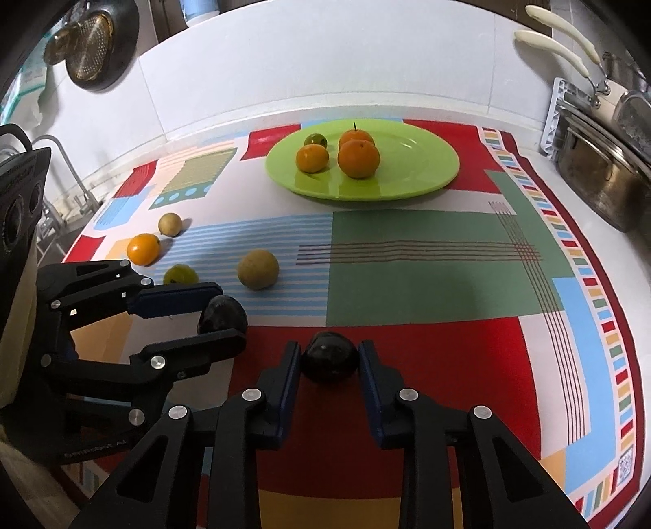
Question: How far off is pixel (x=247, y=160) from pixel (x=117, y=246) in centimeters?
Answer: 21.2 cm

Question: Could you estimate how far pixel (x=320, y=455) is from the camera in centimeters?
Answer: 10.3 cm

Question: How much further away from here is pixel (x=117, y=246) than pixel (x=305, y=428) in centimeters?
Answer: 12.2 cm

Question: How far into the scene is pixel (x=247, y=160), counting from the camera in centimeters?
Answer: 30.4 cm

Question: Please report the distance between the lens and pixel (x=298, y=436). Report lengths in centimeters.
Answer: 11.0 cm

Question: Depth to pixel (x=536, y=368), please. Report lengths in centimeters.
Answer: 11.0 cm

